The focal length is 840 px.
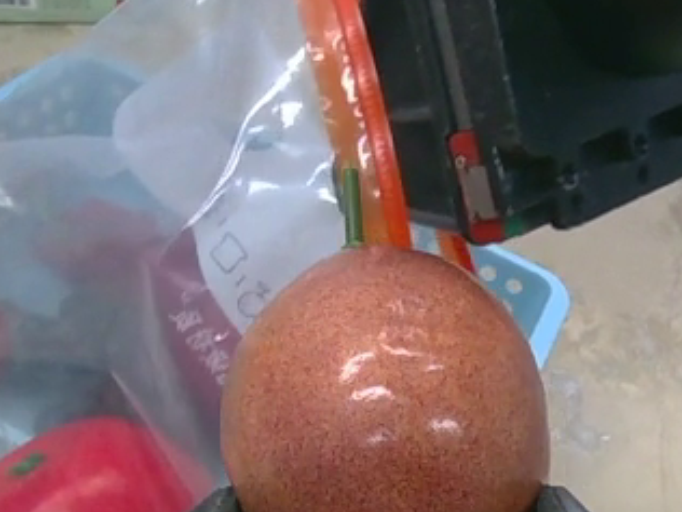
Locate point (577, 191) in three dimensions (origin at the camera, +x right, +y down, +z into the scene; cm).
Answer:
(4.2, -1.1, 14.6)

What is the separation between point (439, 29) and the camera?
0.142 meters

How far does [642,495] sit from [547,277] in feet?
0.433

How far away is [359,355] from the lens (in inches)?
4.99

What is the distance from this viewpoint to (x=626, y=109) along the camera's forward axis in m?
0.146

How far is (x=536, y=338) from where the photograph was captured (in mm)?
380

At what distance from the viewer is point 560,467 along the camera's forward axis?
431 mm

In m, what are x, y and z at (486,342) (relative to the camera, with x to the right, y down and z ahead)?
(0.023, 0.014, 0.131)

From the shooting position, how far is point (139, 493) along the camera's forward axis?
0.234 metres

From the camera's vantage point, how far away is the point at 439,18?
0.464ft

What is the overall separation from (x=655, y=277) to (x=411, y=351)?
47.2cm

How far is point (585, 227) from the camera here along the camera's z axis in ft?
1.900

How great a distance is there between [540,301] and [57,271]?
0.801 feet

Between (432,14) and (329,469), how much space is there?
7.5 cm

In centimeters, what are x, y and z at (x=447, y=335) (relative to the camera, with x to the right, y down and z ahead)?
(1.7, 1.2, 12.9)

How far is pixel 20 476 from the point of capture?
237mm

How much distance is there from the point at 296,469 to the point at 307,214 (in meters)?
0.097

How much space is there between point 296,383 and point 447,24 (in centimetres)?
6.3

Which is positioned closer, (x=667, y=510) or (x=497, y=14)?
(x=497, y=14)
